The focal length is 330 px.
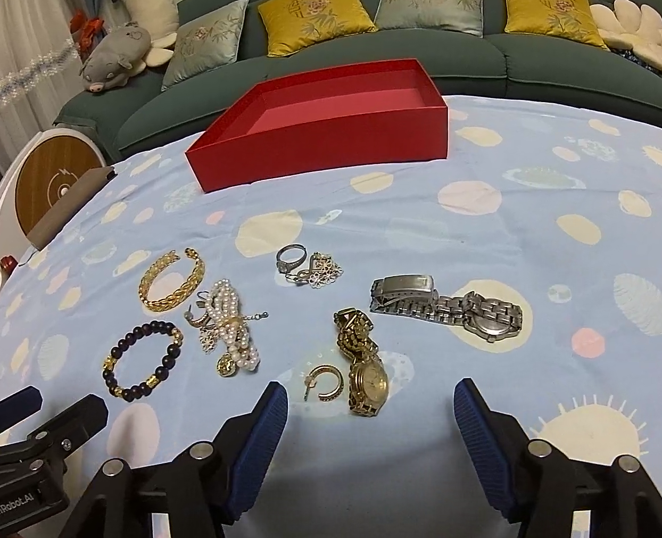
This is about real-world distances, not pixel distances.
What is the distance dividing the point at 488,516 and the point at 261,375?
12.5 centimetres

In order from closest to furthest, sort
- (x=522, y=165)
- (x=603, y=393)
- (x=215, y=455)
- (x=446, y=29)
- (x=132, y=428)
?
(x=215, y=455) → (x=603, y=393) → (x=132, y=428) → (x=522, y=165) → (x=446, y=29)

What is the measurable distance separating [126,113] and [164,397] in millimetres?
1418

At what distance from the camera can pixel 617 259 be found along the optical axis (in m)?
0.151

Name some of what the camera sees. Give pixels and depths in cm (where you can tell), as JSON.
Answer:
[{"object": "gold watch", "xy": [364, 369], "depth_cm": 13.3}, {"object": "silver watch", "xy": [448, 306], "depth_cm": 15.7}, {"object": "gold hoop earring", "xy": [325, 381]}, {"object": "green sofa", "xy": [421, 54]}, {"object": "ring", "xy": [291, 257]}, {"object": "empty red box", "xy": [325, 123], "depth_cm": 25.1}]

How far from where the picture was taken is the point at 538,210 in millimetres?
195

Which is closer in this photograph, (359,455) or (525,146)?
(359,455)

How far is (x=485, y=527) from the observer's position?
0.085 meters

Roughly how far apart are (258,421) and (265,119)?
0.432 meters

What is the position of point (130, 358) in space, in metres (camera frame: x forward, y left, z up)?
(0.186, 0.138, -0.056)

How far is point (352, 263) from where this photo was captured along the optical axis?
0.197 m

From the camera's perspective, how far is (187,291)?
0.706 ft

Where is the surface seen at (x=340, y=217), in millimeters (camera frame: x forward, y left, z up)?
(231, -7, 37)

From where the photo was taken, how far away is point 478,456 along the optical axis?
0.080m

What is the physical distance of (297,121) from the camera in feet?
1.305

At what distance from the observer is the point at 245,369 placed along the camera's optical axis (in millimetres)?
163

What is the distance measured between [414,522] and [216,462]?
0.081 metres

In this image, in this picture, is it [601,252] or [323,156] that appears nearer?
[601,252]
